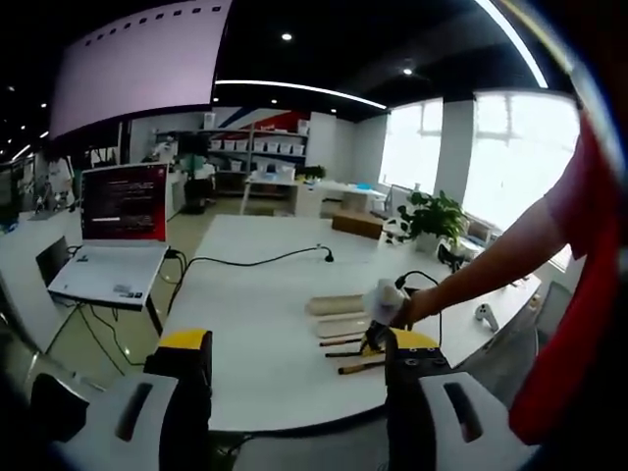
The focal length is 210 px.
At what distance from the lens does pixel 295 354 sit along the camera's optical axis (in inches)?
15.60

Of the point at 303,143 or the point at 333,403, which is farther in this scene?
the point at 303,143

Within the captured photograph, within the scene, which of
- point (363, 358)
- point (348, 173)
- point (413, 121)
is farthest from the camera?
point (348, 173)

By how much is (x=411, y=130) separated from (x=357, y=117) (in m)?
2.547

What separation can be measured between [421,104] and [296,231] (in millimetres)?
3980

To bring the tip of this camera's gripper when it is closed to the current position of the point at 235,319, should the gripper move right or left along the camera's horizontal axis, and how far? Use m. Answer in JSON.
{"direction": "left", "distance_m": 0.176}

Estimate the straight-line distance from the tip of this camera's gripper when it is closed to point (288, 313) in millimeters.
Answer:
425

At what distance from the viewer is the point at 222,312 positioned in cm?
47.8

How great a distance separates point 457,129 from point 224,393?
3.723 metres

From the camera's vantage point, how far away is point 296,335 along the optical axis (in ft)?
1.486

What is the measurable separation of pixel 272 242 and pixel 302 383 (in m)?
0.674

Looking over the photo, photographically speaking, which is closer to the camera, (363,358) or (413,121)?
(363,358)

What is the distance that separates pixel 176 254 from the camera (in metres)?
0.497

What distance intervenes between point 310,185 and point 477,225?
238.0cm

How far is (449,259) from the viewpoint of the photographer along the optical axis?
962mm

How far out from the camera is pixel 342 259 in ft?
2.839

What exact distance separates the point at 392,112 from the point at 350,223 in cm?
438.1

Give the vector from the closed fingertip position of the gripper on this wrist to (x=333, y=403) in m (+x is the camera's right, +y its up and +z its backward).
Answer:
(0.049, -0.251, -0.165)

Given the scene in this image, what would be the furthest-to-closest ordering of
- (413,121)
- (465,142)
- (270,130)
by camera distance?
1. (270,130)
2. (413,121)
3. (465,142)

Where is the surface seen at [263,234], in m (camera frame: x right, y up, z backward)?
(-0.221, 0.024, -1.017)

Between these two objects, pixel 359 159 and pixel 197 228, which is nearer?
pixel 197 228

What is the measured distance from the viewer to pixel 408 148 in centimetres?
355.7

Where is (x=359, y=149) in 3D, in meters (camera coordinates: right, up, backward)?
(1.500, 2.587, -5.516)

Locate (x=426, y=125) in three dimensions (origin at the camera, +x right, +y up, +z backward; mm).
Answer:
(2224, 2134, -3005)

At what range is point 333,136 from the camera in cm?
550.1

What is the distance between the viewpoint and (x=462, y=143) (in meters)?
2.205

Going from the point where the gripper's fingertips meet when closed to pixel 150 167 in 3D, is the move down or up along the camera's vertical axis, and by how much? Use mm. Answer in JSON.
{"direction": "up", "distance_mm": 253}
